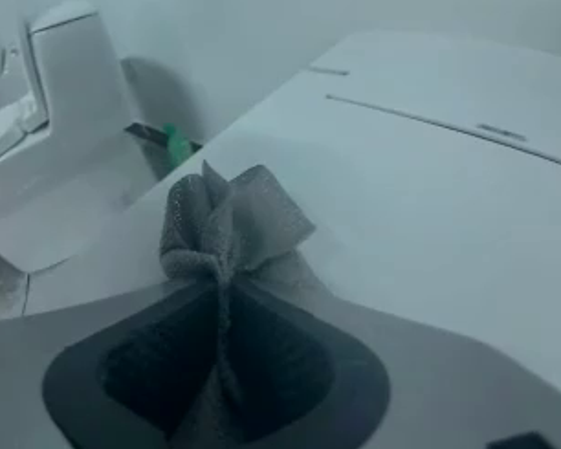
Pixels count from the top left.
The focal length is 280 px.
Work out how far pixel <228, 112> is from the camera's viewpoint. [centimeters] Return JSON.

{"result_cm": 74.1}

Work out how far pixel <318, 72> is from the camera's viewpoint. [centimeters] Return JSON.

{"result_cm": 25.8}

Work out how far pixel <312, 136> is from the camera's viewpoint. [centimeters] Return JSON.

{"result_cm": 19.9}

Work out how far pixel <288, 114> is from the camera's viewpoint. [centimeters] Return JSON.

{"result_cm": 22.0}

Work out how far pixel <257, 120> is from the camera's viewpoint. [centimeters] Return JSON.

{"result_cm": 22.0}

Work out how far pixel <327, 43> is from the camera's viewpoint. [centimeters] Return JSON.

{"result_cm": 44.1}

